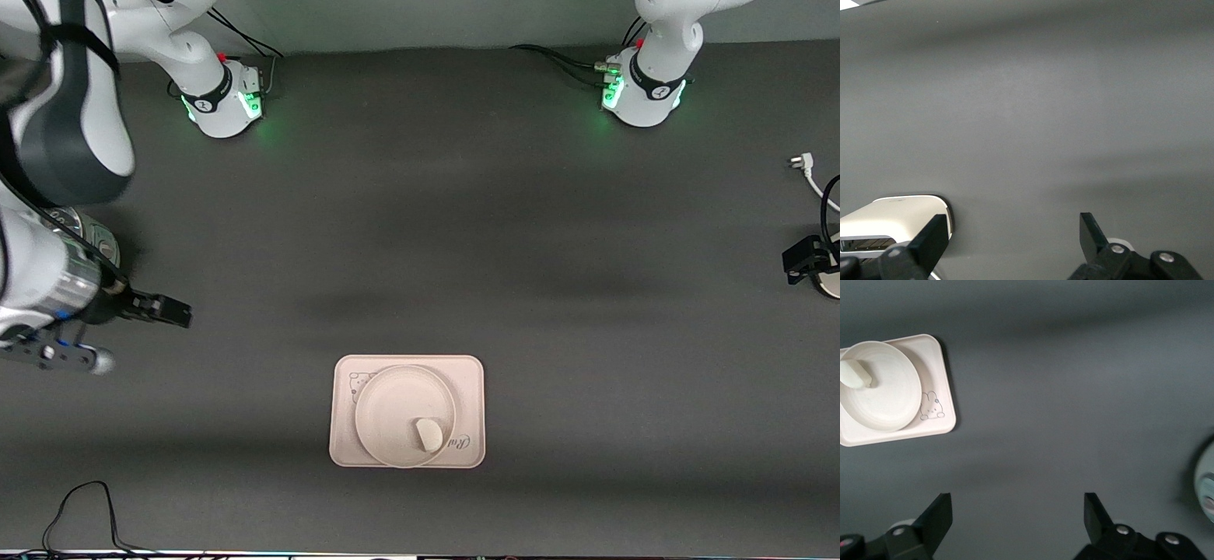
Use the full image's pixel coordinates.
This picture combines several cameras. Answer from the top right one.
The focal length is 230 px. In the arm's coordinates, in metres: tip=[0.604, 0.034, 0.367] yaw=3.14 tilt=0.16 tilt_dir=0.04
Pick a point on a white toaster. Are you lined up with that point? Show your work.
White toaster: at (895, 218)
Going straight down, the gripper lands at: (1049, 153)
Error right in the image ≈ -0.301 m
Error up in the image ≈ -0.113 m
Image right, in the arm's axes = (cos(yaw), sin(yaw)) = (cos(3.14), sin(3.14)) = (-1.000, 0.002)
Image up, in the arm's axes = (-sin(yaw), cos(yaw)) = (-0.002, -1.000)
Move = error right × image right + error up × image up = -0.301 × (-1.000, 0.002) + (-0.113) × (-0.002, -1.000) = (0.301, 0.112) m
New position = tip + move = (0.604, 0.034) + (0.301, 0.112) = (0.905, 0.146) m
Distance to move = √(0.301² + 0.112²) = 0.321 m
Lined up (within 0.02 m)? 0.321 ≥ 0.02, so no
